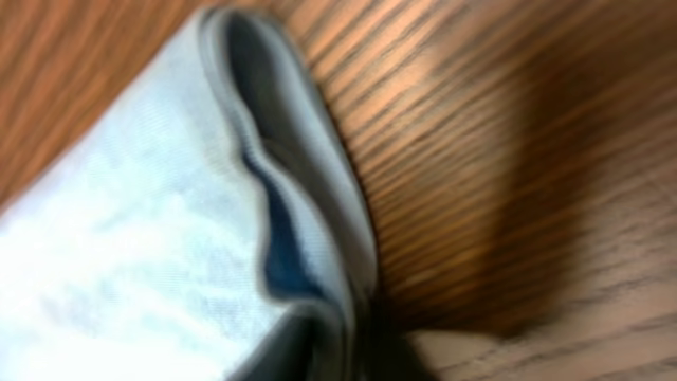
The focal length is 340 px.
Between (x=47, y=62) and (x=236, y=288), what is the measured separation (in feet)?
0.307

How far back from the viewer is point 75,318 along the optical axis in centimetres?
15.4

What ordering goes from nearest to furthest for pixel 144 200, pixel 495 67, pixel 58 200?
pixel 495 67 < pixel 144 200 < pixel 58 200

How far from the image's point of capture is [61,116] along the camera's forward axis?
0.376 feet

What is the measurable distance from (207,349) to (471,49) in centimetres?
12.5

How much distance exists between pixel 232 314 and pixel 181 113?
0.064 metres

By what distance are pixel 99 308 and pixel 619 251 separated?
17.6 cm

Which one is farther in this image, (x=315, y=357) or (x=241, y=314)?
(x=241, y=314)

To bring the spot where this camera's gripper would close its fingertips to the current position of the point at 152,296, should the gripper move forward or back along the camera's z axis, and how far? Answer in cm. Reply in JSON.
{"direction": "forward", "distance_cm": 2.8}

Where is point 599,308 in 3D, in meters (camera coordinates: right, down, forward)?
(0.056, 0.026, 0.073)

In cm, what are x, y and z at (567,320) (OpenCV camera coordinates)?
(5.2, 2.9, 7.6)

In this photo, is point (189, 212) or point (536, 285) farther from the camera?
point (189, 212)

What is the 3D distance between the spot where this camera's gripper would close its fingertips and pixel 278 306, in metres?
0.017

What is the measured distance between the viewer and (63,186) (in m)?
0.122

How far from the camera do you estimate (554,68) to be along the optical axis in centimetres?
6.1

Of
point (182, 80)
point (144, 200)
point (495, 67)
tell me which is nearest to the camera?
point (495, 67)

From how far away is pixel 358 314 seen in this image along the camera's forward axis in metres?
0.085

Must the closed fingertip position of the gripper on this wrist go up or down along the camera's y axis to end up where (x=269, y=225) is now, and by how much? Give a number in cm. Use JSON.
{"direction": "up", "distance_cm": 2.5}

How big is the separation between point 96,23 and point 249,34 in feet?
0.172

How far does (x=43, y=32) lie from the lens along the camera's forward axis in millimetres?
104

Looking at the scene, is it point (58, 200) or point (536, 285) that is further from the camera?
point (58, 200)

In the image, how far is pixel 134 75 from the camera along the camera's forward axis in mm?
97

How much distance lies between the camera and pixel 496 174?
71 mm

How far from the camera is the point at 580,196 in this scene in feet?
0.219

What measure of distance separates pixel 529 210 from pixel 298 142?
0.173 ft

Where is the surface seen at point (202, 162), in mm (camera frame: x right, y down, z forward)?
(-35, -7, 90)

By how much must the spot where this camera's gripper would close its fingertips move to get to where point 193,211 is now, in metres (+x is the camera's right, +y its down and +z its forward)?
(-0.041, -0.028, 0.004)
